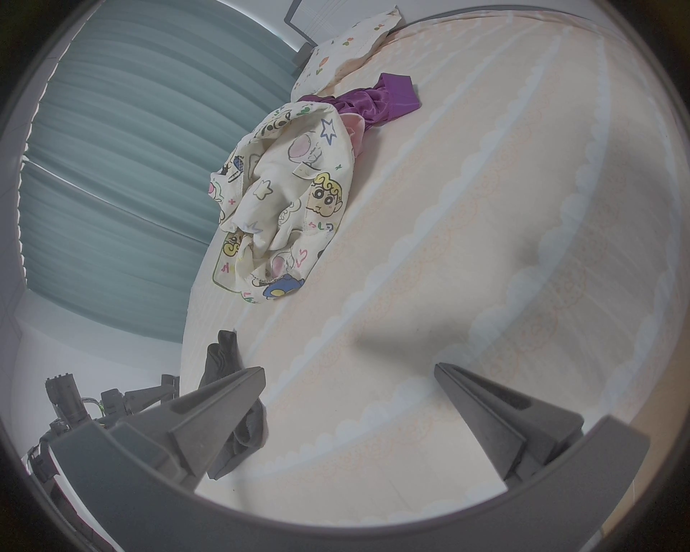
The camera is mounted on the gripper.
Which is closest to the camera between point (x=448, y=235) and point (x=369, y=281)? -> Point (x=448, y=235)
what is distance of point (x=270, y=426) to the camera -> 16.8 cm
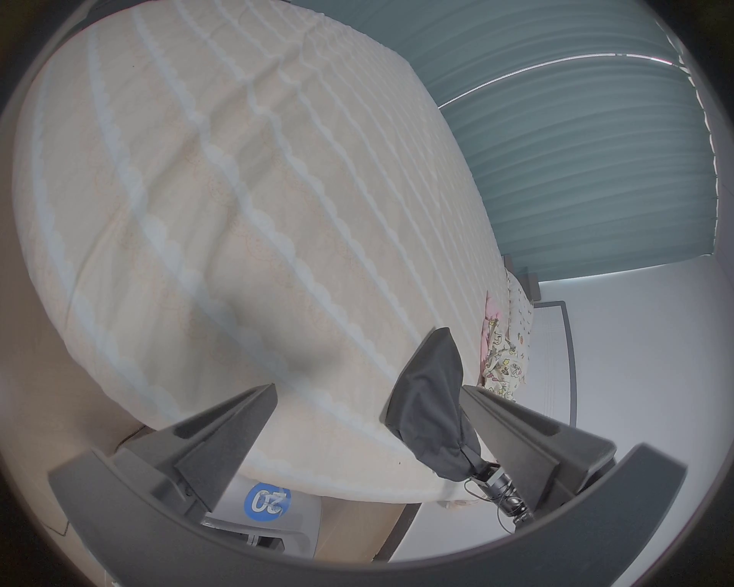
Which is closest to the camera between point (x=306, y=352) and point (x=479, y=211)? -> Point (x=306, y=352)
what is distance of point (x=325, y=464) to the camera -> 16.0 cm
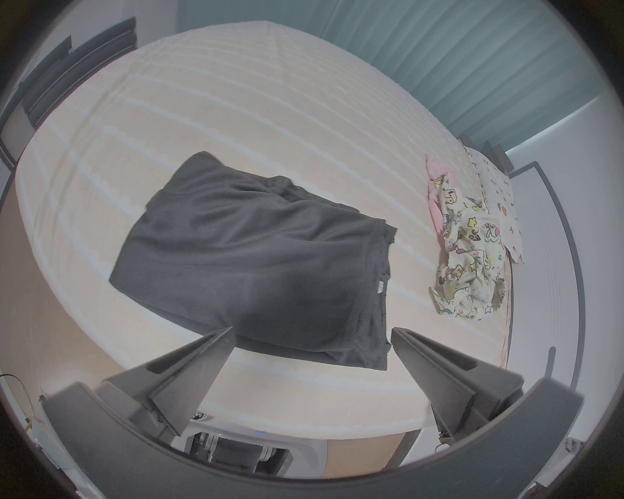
Which is closest to the camera between point (x=299, y=167) and point (x=188, y=291)? -> Point (x=188, y=291)
what is distance of point (x=214, y=146) to the camera -> 19.2 cm
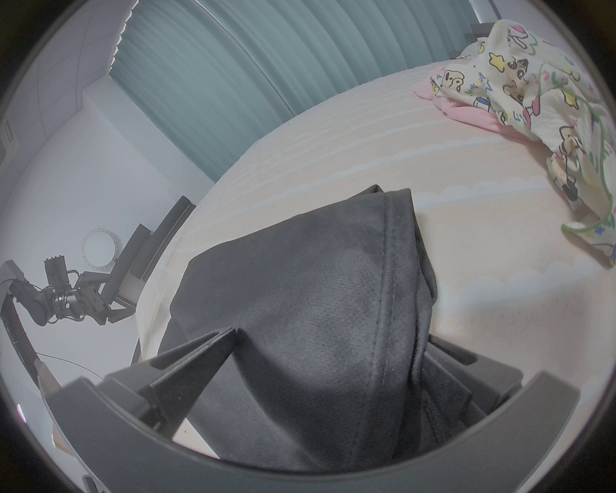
Which is closest to the camera between point (x=222, y=200) and point (x=162, y=229)? -> Point (x=222, y=200)
what is distance of point (x=181, y=184) to the camera -> 184.2 cm
